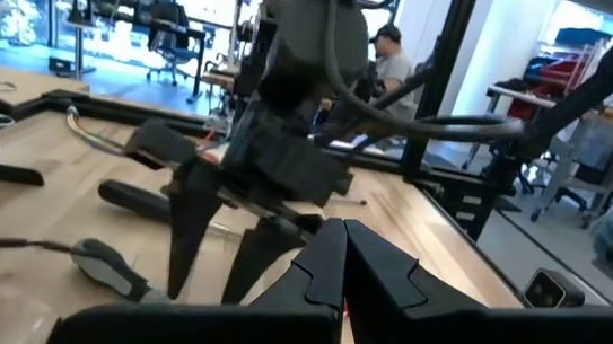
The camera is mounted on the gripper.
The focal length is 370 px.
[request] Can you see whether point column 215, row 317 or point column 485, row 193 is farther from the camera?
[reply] point column 485, row 193
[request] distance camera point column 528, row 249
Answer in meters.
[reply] Approximately 2.46 meters.
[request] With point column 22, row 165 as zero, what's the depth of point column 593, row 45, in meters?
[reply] It's 2.81 meters farther away.
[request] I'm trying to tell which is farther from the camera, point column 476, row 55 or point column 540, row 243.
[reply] Looks like point column 476, row 55.
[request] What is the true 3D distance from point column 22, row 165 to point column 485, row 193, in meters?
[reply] Estimated: 0.86 meters.
